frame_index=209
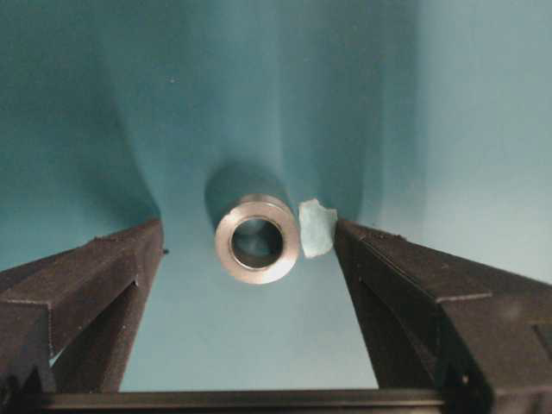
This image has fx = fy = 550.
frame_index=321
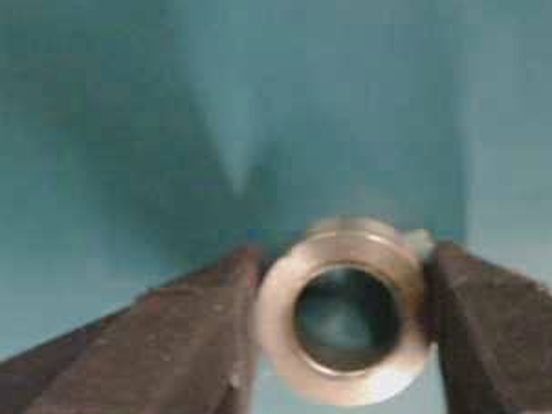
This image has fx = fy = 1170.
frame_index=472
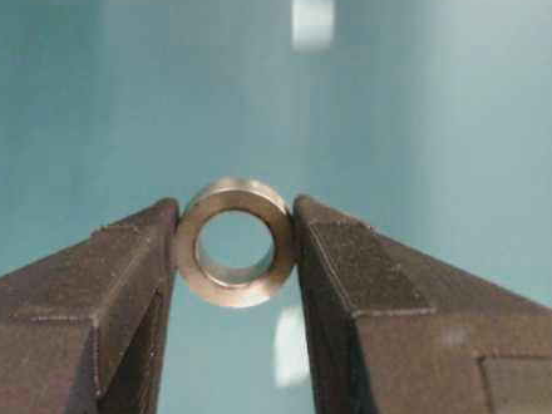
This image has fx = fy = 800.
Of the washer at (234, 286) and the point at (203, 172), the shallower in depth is the washer at (234, 286).
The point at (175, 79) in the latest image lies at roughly 226 mm from the camera.
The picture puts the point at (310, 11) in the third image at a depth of 229 mm.
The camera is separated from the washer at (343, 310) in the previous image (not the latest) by 167 mm.
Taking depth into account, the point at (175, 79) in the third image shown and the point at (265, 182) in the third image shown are 39 mm apart.
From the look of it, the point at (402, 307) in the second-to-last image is 157 mm from the camera.
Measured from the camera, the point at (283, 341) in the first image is 173 mm away.
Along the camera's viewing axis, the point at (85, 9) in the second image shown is 157 mm out.
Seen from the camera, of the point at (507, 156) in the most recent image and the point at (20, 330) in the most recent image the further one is the point at (507, 156) in the most recent image.
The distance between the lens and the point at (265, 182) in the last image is 226 mm.
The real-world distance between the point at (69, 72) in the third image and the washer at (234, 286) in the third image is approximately 96 mm.
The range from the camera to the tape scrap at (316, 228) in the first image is 165 mm.
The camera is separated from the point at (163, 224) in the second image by 163 mm.
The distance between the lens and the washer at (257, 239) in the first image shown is 167 mm.
